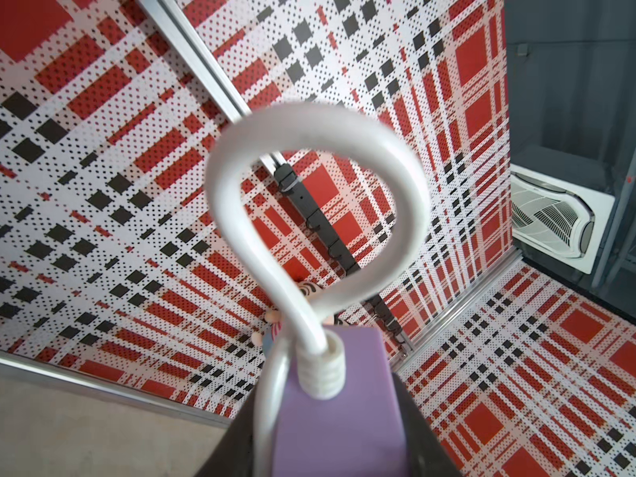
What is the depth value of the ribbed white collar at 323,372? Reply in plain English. That's 7cm.
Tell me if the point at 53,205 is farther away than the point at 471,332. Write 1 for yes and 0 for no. 0
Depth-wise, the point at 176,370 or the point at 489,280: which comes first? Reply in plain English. I'd say the point at 176,370.
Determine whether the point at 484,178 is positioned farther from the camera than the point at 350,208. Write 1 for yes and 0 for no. 1
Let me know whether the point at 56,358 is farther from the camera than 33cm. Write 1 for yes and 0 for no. 1
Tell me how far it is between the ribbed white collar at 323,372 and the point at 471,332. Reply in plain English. Approximately 97cm.
